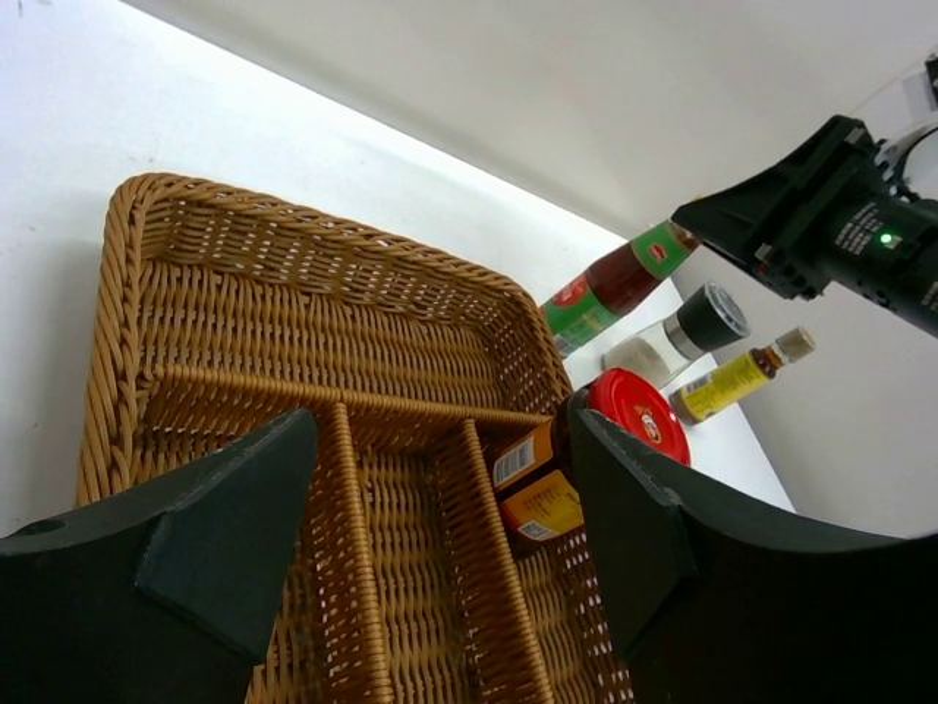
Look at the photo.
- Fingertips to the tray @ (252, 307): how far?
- 235 mm.
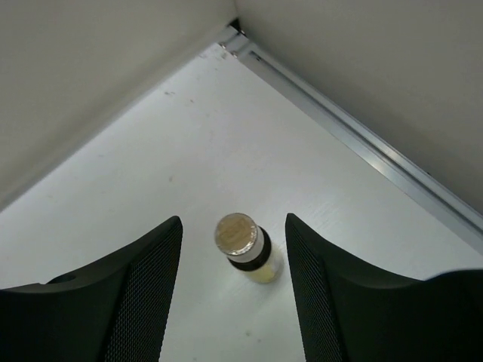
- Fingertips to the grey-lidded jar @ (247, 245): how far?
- 40 mm.
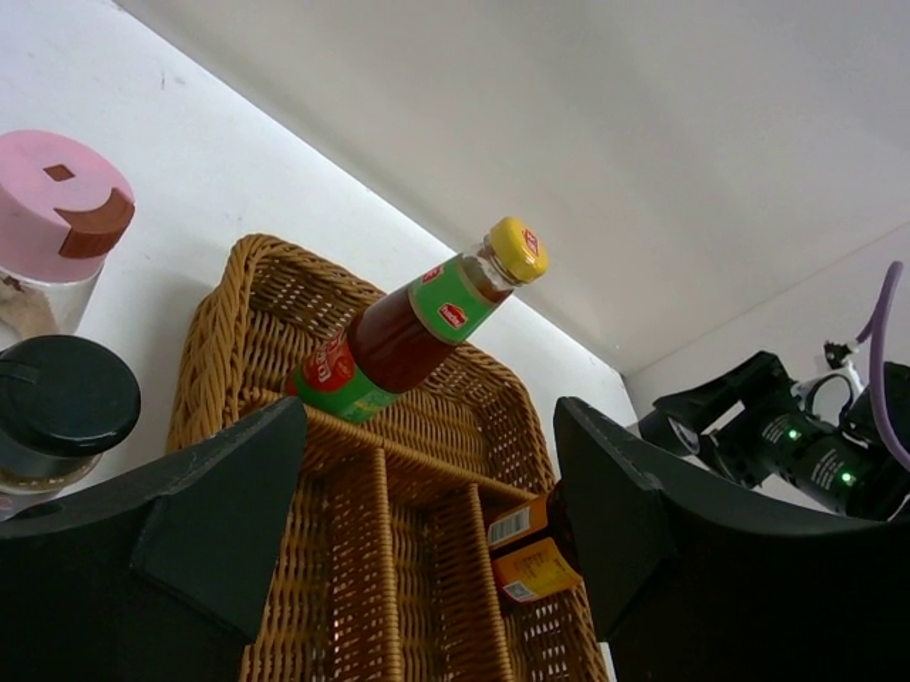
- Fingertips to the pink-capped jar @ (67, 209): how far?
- 151 mm.
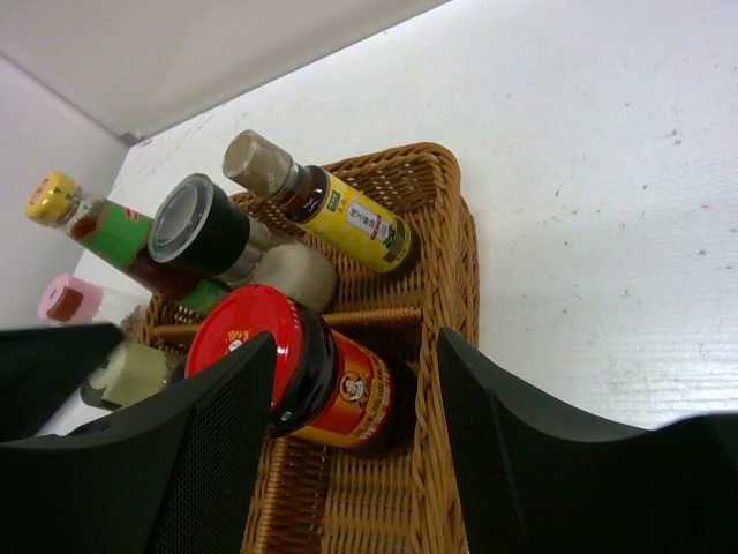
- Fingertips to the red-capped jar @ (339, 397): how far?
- 76 mm.
